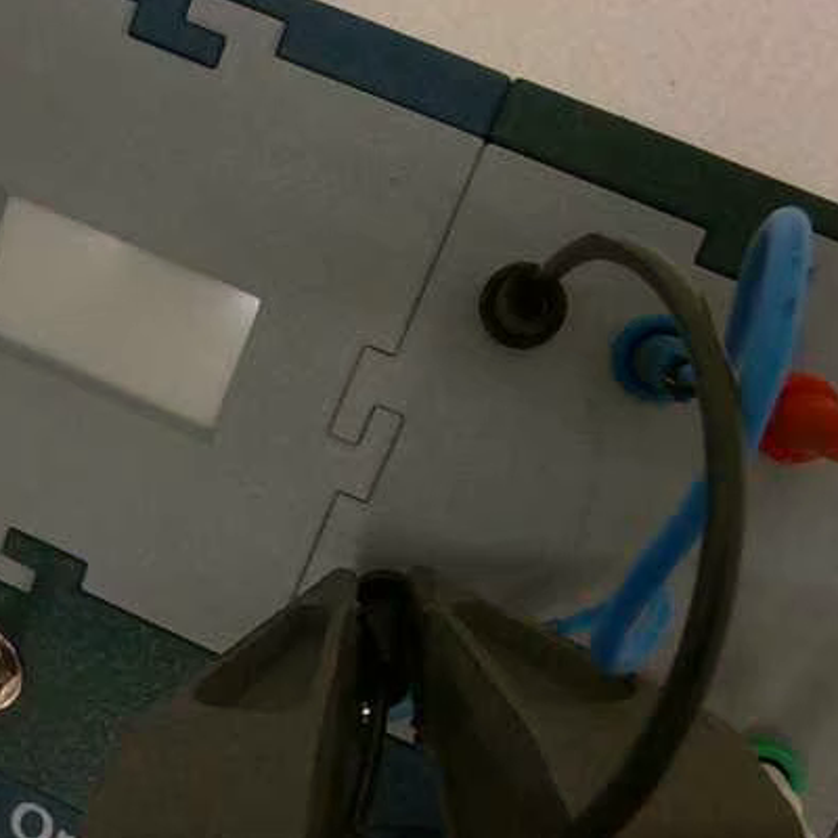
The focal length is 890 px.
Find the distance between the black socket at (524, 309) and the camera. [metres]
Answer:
Approximately 0.14 m.
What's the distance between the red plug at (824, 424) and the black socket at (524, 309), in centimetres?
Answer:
Close to 5 cm.
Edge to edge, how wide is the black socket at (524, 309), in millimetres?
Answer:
Close to 14 mm.
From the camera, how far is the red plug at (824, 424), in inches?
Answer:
Roughly 5 in.
